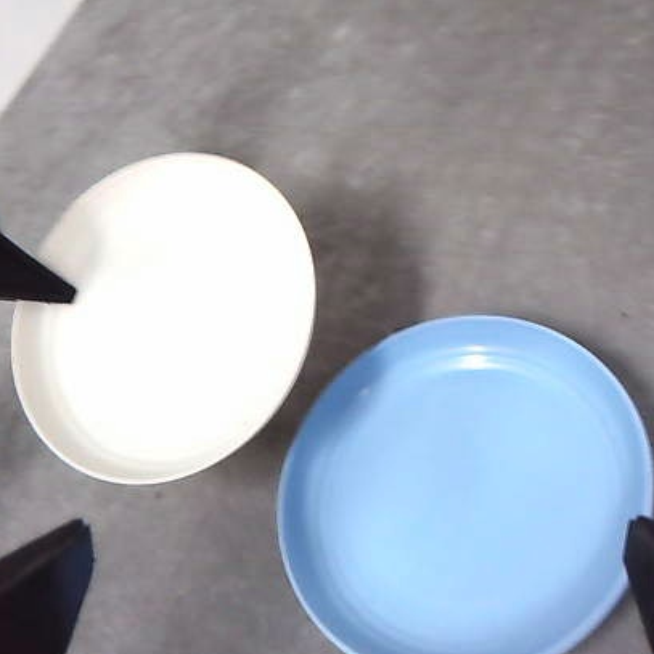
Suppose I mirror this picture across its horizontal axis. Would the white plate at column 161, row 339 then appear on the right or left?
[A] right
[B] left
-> [B]
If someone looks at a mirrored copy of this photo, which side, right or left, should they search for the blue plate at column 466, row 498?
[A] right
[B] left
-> [B]
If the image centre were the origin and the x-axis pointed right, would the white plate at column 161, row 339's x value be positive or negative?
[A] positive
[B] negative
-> [B]
